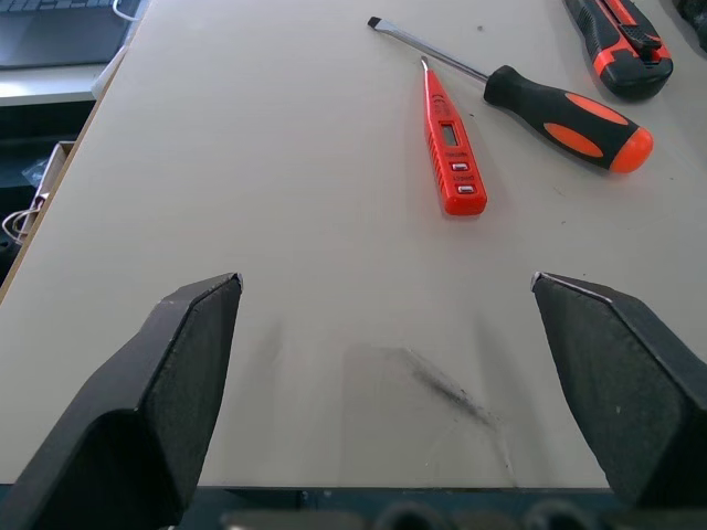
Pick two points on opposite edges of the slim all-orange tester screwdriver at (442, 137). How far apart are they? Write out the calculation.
Physical size ≈ 1.7 cm
Edge pixels: (427, 142), (464, 131)
Apparent size = √((464 - 427)² + (142 - 131)²) = 39 px
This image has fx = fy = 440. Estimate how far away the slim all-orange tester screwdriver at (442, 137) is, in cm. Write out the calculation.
Depth = focal length × physical size / apparent size = 440 × 1.7 / 39 = 19.2 cm
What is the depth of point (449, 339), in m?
0.15
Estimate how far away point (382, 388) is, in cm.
14.2
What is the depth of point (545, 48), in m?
0.25
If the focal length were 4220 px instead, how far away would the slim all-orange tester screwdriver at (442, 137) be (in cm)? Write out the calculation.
Depth = focal length × physical size / apparent size = 4220 × 1.7 / 39 = 183.9 cm
